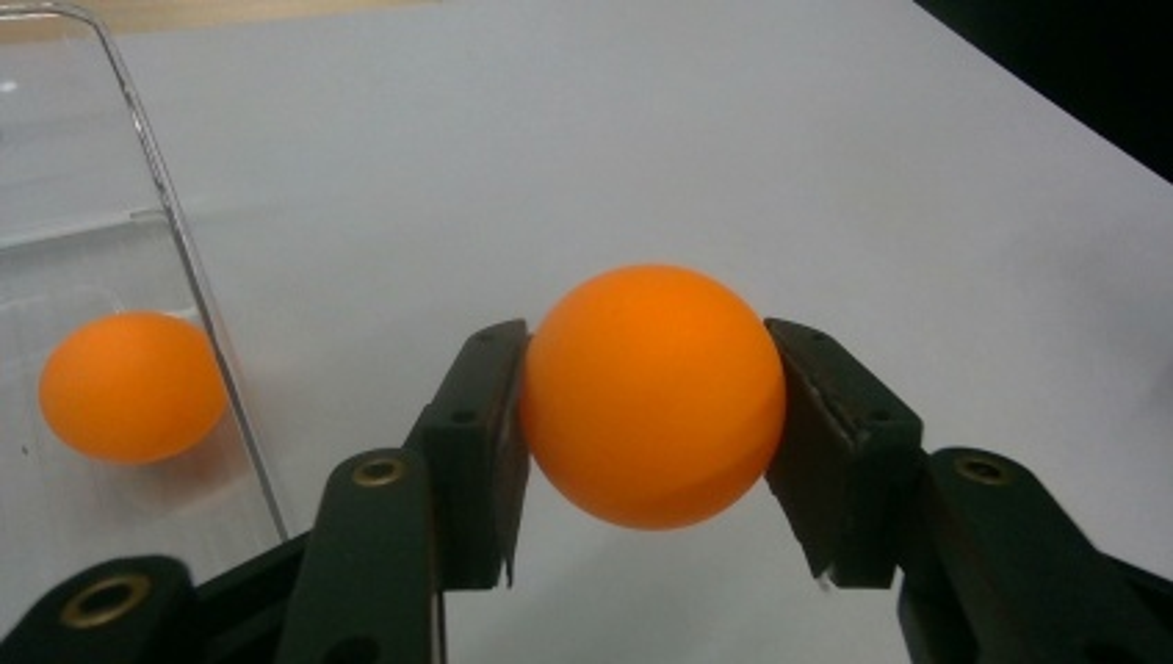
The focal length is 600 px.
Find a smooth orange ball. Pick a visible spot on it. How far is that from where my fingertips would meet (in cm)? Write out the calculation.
Where the fingertips would meet: at (638, 372), depth ≈ 11.4 cm
Smooth orange ball: at (131, 385), depth ≈ 14.6 cm
Forward = object depth − fingertip depth = 14.6 − 11.4 = 3.2 cm
Right of the fingertips ≈ -12.1 cm
Down from the fingertips ≈ 0.6 cm
Straight-line distance = √(forward² + right² + down²) = √(3.2² + (-12.1)² + 0.6²) = 12.5 cm
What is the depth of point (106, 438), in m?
0.15
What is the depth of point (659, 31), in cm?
37.6
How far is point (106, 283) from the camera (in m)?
0.20
